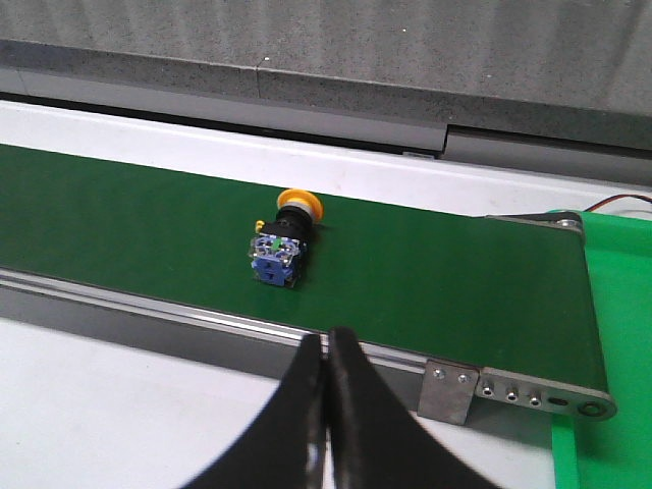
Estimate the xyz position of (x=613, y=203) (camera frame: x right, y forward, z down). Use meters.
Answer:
(0.312, 0.543, -0.032)

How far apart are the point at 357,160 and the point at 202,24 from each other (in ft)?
0.902

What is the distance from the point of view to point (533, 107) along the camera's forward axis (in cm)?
51.8

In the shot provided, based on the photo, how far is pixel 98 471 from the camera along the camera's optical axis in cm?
33.8

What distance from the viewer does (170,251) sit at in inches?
15.54

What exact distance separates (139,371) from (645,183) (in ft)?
1.825

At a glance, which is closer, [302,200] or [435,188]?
[302,200]

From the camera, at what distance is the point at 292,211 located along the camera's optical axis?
0.386m

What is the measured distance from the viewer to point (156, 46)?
24.16 inches

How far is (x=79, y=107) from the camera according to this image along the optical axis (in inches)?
27.05

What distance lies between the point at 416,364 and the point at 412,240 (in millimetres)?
108

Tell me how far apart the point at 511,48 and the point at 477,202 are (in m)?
0.209

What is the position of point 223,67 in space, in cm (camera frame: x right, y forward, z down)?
(-11.3, 57.3, -18.8)

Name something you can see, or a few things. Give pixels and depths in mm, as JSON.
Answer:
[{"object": "green tray", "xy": [616, 307], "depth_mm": 440}, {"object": "belt", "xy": [437, 274], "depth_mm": 376}, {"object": "button", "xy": [280, 239], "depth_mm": 359}]

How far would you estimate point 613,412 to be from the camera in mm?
304

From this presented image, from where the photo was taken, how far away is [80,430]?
0.359 metres

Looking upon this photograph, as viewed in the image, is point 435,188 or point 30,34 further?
point 30,34

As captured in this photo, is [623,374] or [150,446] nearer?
[150,446]
